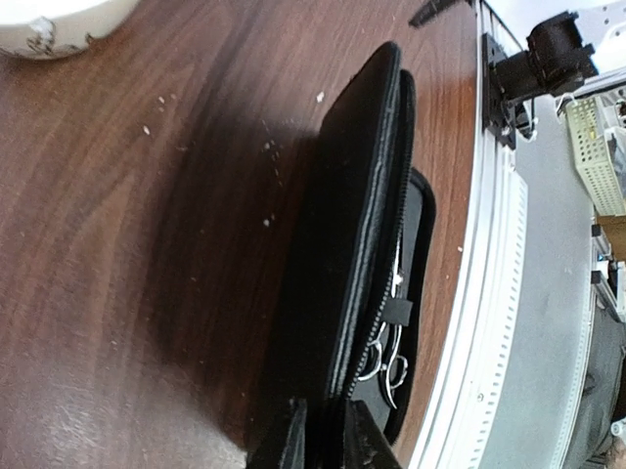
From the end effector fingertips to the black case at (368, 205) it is 7 centimeters.
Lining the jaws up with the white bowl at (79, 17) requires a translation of 11 centimeters to the left and 14 centimeters up.
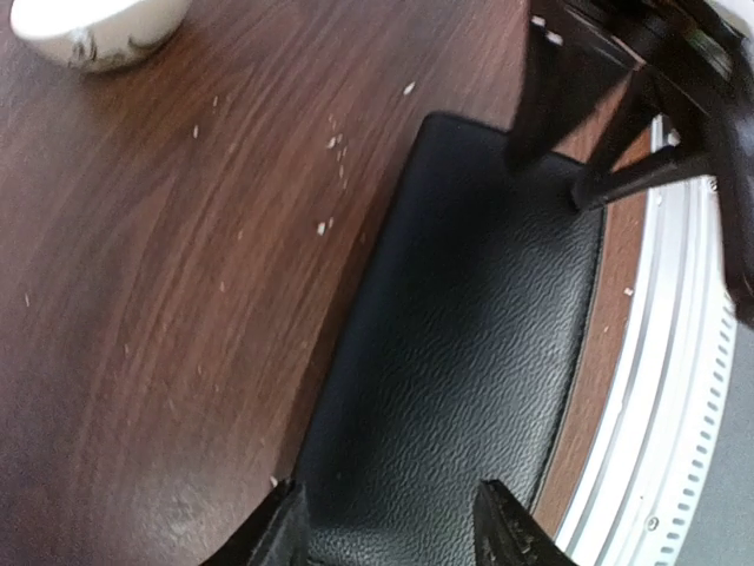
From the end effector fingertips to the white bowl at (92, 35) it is 23 centimeters.
